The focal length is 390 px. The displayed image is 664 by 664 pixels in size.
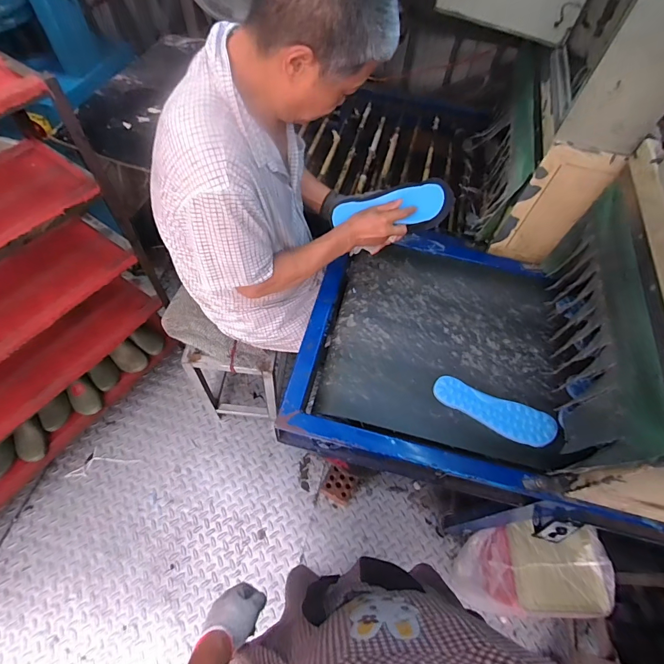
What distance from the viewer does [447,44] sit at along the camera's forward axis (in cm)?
220.5

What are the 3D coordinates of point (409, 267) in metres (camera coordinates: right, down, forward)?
(0.212, -0.177, 1.053)

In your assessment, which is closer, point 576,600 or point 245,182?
point 245,182

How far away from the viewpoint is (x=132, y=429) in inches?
61.45

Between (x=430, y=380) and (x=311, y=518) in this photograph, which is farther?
(x=311, y=518)

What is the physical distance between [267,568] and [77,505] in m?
0.74

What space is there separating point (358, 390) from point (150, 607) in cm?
113.9

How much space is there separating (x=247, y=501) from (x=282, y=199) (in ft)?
3.76

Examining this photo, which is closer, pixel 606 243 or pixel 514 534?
pixel 606 243

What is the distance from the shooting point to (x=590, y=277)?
32.97 inches

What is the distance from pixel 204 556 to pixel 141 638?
284mm

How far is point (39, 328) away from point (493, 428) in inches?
43.36

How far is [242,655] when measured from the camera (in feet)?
1.90

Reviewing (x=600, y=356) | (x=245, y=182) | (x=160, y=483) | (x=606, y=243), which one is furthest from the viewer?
(x=160, y=483)

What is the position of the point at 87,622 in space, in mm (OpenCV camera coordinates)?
(-806, 959, 1274)

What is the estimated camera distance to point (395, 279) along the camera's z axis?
101.9 centimetres

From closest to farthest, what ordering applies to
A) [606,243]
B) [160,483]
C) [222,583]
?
[606,243] < [222,583] < [160,483]

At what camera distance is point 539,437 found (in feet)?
2.68

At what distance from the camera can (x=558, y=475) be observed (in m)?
0.75

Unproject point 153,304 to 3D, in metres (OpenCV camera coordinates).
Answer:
(-0.602, -0.093, 1.305)

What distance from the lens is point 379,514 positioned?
147.0 centimetres

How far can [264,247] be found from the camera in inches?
30.34

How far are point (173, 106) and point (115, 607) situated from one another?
152.6cm
